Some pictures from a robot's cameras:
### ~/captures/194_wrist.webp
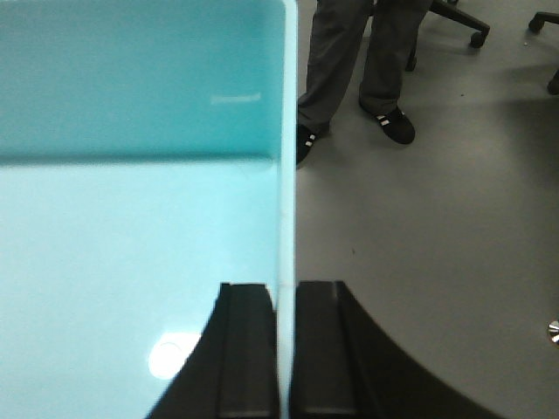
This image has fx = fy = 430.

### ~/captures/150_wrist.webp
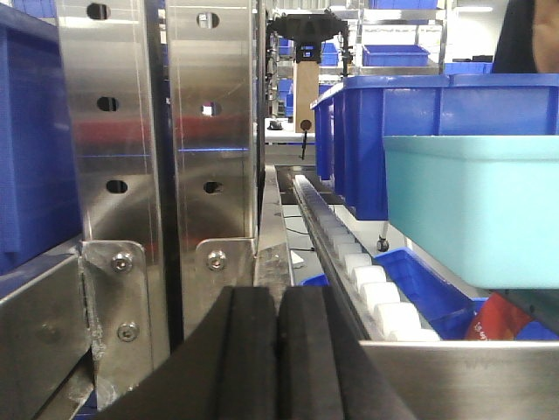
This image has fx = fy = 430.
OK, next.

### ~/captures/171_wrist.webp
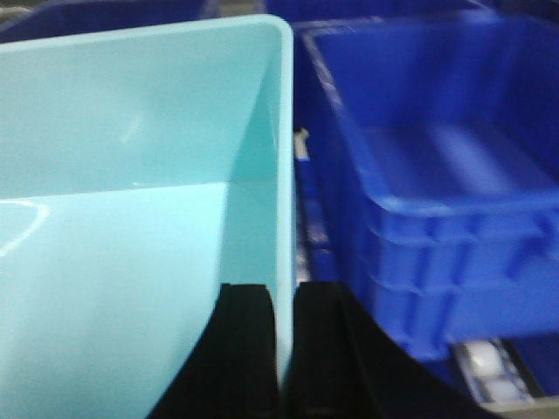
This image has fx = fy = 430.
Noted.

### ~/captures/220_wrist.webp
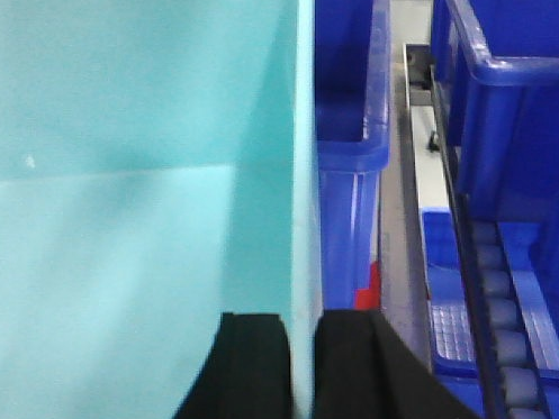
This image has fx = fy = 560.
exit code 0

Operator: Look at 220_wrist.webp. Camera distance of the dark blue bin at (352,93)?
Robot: 76.8 centimetres
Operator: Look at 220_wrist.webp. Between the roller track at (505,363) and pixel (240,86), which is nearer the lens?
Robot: pixel (240,86)
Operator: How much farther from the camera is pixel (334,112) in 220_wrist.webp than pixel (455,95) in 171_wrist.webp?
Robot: 13.9 centimetres
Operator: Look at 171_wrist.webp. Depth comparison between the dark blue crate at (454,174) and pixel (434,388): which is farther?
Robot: the dark blue crate at (454,174)
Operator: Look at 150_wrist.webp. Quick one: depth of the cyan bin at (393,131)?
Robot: 49.7 centimetres
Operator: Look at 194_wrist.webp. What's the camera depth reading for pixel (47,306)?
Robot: 19.6 centimetres
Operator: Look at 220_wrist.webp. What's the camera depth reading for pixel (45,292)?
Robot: 21.4 centimetres
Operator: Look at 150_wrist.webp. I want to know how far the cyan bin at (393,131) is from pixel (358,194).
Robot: 8.6 centimetres
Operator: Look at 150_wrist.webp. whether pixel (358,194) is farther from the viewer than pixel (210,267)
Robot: yep
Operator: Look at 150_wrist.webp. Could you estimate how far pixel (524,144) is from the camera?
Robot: 26.8 centimetres
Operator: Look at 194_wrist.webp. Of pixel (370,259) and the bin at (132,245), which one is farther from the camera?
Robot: pixel (370,259)
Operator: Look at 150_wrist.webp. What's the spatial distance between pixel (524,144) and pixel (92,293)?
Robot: 28.7 centimetres
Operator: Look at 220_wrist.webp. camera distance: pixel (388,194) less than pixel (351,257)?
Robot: nope
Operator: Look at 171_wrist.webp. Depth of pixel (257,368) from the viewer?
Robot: 7.9 centimetres
